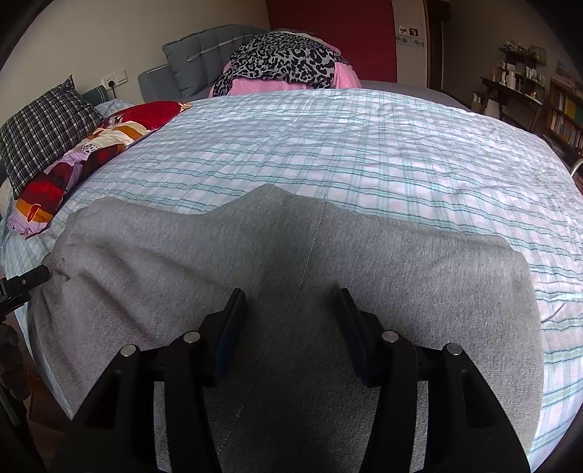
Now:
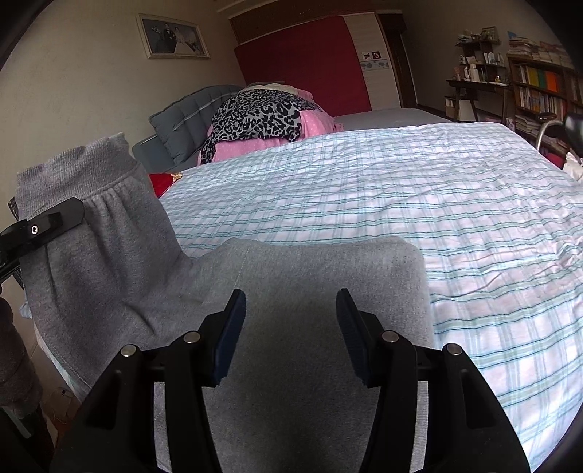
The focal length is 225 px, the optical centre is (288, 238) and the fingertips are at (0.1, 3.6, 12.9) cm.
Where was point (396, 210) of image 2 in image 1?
[472, 198]
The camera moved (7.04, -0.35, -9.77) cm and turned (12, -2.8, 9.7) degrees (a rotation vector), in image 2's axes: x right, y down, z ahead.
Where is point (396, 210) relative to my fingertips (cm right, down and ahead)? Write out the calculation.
Same point in image 1: (472, 198)
Lens distortion: too large to triangulate
Depth by eye ≈ 30.2 cm
Right of the camera ≈ 15.8 cm
Down from the camera ≈ -4.1 cm
From the fingertips = (right, down, depth) − fingertips = (15.8, -4.1, 30.2) − (0.1, 3.6, 12.9) = (15.7, -7.7, 17.3) cm
If I closed now, would that point be between the fingertips? no
